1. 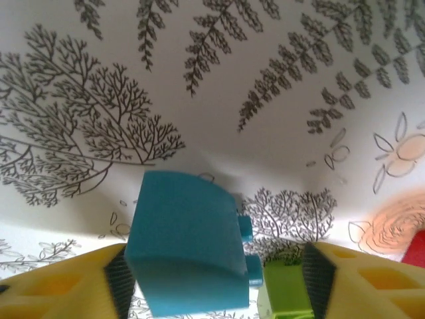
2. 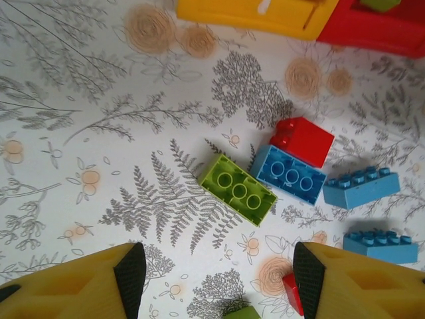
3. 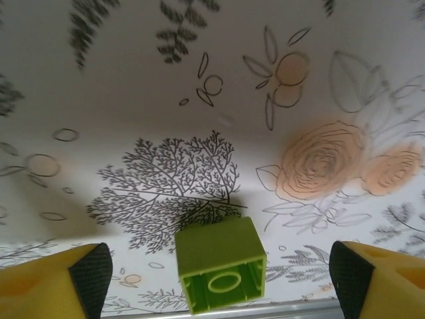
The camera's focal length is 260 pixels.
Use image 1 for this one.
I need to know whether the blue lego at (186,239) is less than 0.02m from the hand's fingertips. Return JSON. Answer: {"answer": false}
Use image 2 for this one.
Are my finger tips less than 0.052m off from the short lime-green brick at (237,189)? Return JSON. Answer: {"answer": false}
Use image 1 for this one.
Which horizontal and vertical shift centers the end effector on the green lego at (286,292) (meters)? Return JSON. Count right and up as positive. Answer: {"right_m": 0.026, "up_m": -0.020}
